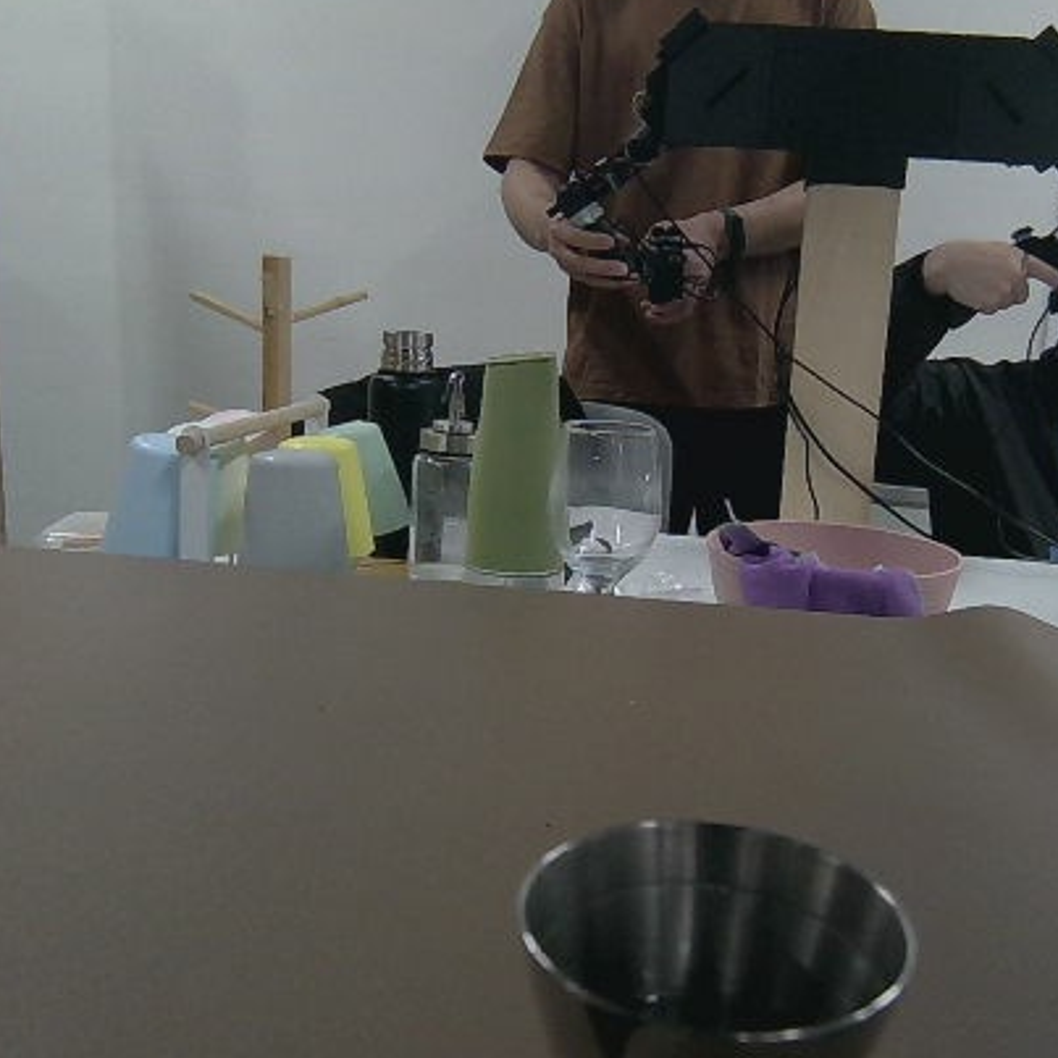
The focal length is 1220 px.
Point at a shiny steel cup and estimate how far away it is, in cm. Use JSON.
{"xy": [723, 967], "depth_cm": 17.1}
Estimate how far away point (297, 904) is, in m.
0.37
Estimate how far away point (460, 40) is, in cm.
250.8
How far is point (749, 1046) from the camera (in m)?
0.13
